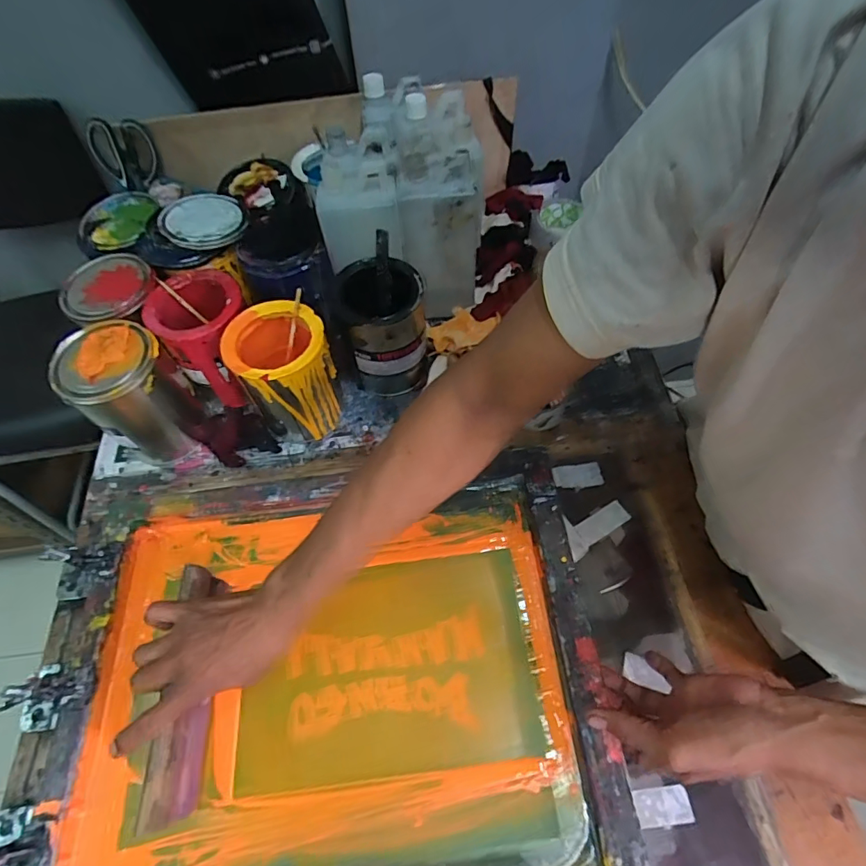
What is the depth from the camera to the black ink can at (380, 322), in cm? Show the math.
Opposite edges: (379, 229), (393, 395)
Physical size parallel to the image plane ≈ 21.5 cm
Size in the image = √((393 − 379)² + (395 − 229)²) = 167 px
Focal length ≈ 480 px
Distance from the camera = focal length × physical size / size in the image = 480 × 21.5 / 167 = 61.8 cm
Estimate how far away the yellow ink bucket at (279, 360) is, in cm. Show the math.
Opposite edges: (288, 299), (289, 436)
Physical size parallel to the image plane ≈ 16.7 cm
Size in the image = √((289 − 288)² + (436 − 299)²) = 137 px
Distance from the camera = focal length × physical size / size in the image = 480 × 16.7 / 137 = 58.5 cm
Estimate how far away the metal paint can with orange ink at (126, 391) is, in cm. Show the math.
Opposite edges: (58, 345), (197, 444)
Physical size parallel to the image plane ≈ 20.3 cm
Size in the image = √((197 − 58)² + (444 − 345)²) = 171 px
Distance from the camera = focal length × physical size / size in the image = 480 × 20.3 / 171 = 57.0 cm
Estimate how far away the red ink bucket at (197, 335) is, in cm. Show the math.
Opposite edges: (223, 272), (224, 406)
Physical size parallel to the image plane ≈ 17.1 cm
Size in the image = √((224 − 223)² + (406 − 272)²) = 134 px
Distance from the camera = focal length × physical size / size in the image = 480 × 17.1 / 134 = 61.3 cm
